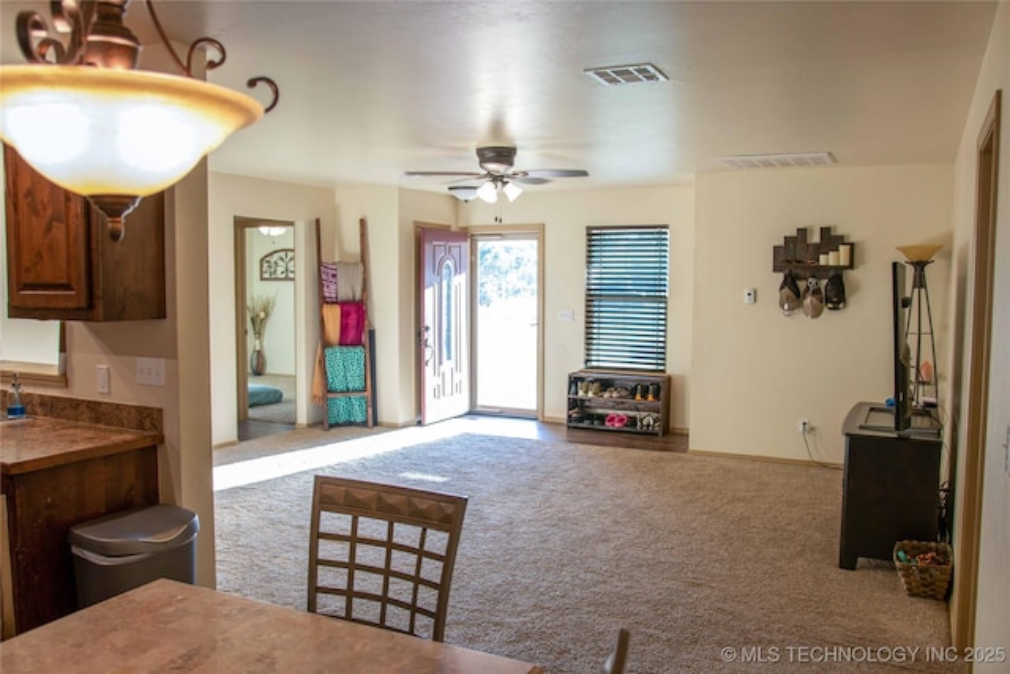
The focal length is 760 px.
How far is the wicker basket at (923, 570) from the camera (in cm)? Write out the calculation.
Opposite edges: (922, 541), (922, 598)
Real span: about 27.0 cm
Span in the image = 598 - 541 = 57 px
Depth = focal length * real span / span in the image = 760 * 27.0 / 57 = 360.0 cm
